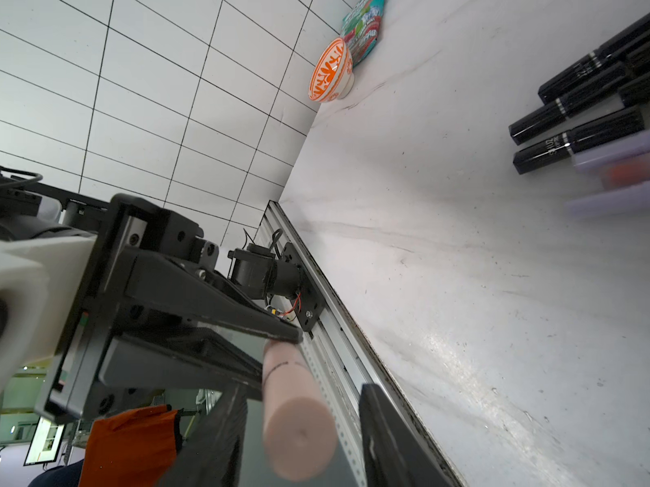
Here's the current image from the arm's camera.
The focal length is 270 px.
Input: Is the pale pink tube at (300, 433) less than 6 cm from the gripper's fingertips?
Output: yes
